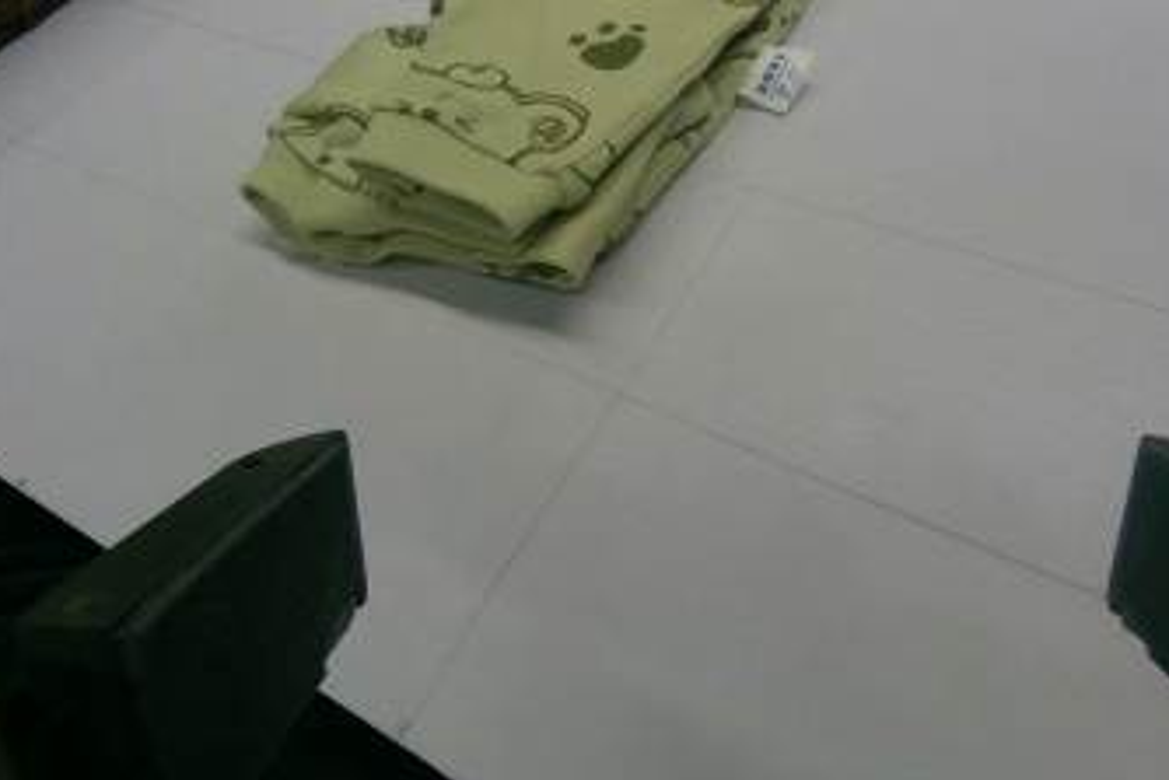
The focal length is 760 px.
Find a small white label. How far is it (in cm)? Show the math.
Pixel: (775, 75)
Edges: (761, 106), (791, 46)
Size in the image = √((791 − 761)² + (106 − 46)²) = 67 px
Actual size ≈ 2.6 cm
Distance = focal length × actual size / size in the image = 760 × 2.6 / 67 = 29.5 cm
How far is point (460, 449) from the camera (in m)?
0.223
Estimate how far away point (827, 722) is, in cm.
17.5
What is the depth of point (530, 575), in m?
0.201
